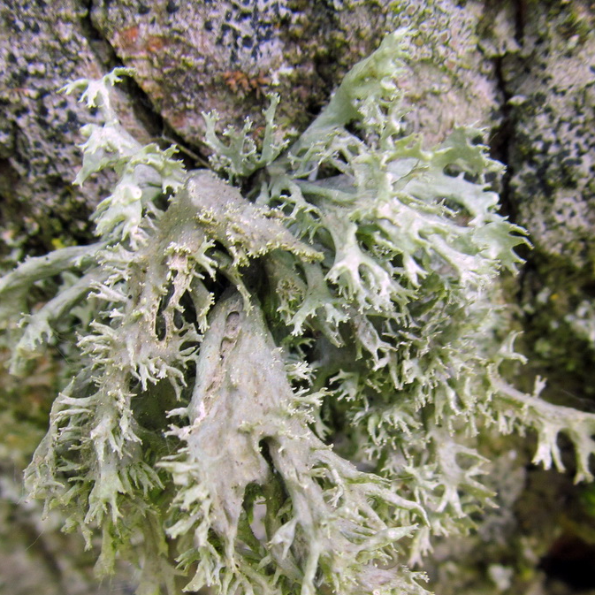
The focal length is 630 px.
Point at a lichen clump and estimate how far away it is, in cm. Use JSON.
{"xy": [279, 357], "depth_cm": 5.8}
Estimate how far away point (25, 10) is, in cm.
6.1
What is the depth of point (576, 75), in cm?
6.5
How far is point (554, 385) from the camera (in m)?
0.083
